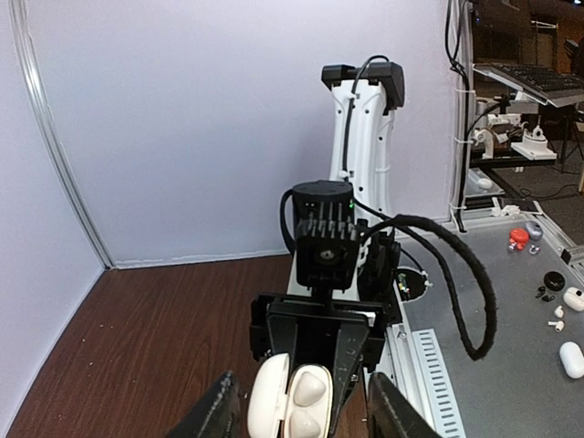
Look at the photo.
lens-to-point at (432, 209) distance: 71.7 cm
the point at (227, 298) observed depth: 62.8 cm
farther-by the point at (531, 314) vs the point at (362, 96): 9.7 cm
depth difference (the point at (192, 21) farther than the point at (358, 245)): 35.0 cm
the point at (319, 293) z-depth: 21.6 cm
